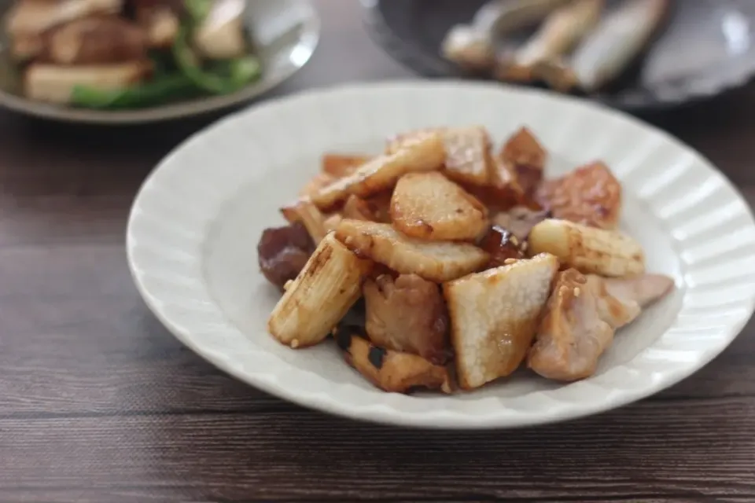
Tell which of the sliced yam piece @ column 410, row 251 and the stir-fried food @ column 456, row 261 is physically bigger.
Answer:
The stir-fried food.
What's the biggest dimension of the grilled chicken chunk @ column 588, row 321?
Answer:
5.4 cm.
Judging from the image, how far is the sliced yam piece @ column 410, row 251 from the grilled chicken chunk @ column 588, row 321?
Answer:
6.6 cm.
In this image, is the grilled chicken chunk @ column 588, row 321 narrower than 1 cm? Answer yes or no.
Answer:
No.
